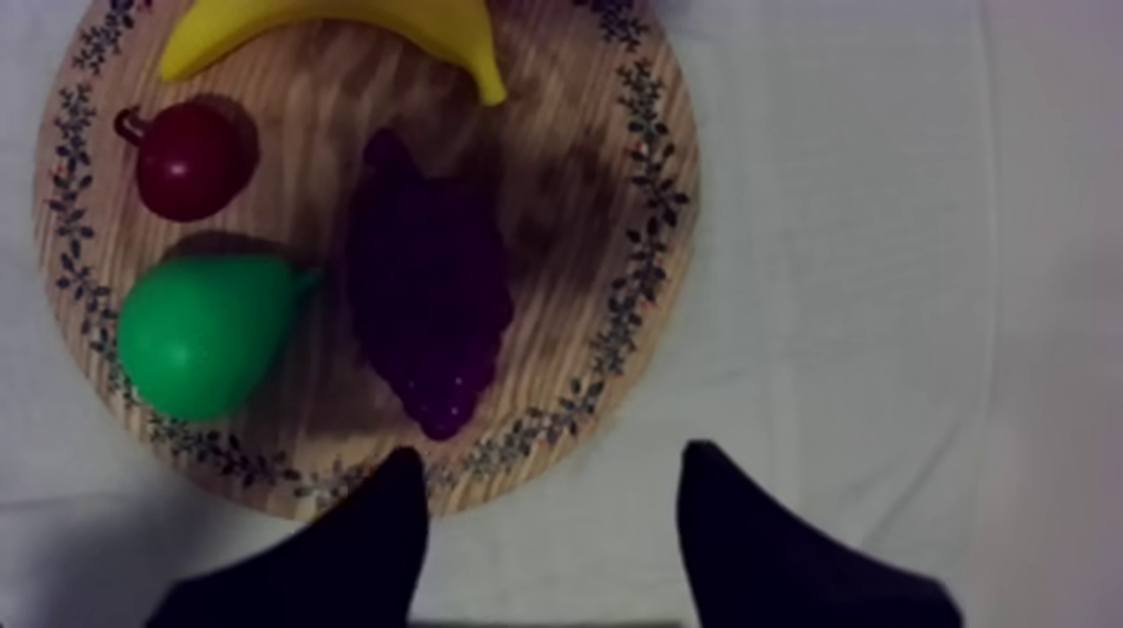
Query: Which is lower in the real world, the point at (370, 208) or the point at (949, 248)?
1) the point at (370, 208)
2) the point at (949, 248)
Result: 2) the point at (949, 248)
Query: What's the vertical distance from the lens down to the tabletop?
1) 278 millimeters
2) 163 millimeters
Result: 1) 278 millimeters
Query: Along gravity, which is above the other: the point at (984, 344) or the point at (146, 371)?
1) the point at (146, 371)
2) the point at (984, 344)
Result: 1) the point at (146, 371)
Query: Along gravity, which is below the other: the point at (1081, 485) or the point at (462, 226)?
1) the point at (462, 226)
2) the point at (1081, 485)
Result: 1) the point at (462, 226)
